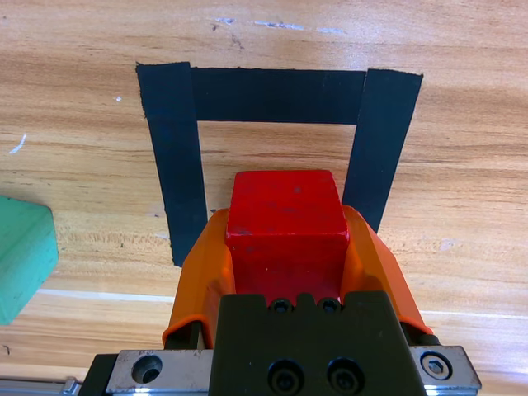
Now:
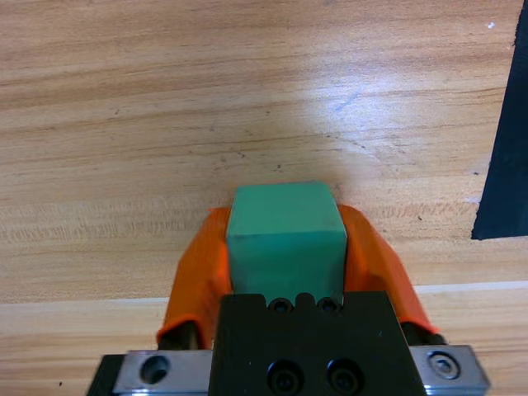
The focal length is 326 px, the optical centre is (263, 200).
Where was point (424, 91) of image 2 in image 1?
[83, 146]
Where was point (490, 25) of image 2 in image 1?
[118, 99]
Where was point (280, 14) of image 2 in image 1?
out of view
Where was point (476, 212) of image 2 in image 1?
[170, 245]
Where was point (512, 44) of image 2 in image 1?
[144, 116]
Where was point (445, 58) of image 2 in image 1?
[89, 121]
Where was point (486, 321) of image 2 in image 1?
hidden
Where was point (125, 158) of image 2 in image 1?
out of view
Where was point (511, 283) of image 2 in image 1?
hidden
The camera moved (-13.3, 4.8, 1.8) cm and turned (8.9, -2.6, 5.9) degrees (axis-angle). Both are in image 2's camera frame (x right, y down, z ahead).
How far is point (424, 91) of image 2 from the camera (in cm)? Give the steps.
Same point in image 1: (83, 146)
Lens distortion: small
With the camera's turn undone = (83, 146) rotated by (-8.9, 2.6, -5.9) degrees = (101, 215)
Disparity in x = 101 - 424 = -323 px
Pixels from centre = 101 - 263 = -162 px
Depth = (focal length * move right - pixels from centre * move ahead) / disparity = (326 * (-13.3) - (-162) * 1.8) / (-323) = (-4335.8 - (-291.6)) / (-323) = -4044.2 / (-323) = 12.5 cm
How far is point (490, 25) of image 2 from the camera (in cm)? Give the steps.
Same point in image 1: (118, 99)
Lens distortion: small
With the camera's turn undone = (118, 99) rotated by (-8.9, 2.6, -5.9) degrees = (133, 167)
Disparity in x = 133 - 490 = -357 px
Pixels from centre = 133 - 263 = -130 px
Depth = (focal length * move right - pixels from centre * move ahead) / disparity = (326 * (-13.3) - (-130) * 1.8) / (-357) = (-4335.8 - (-234)) / (-357) = -4101.8 / (-357) = 11.5 cm
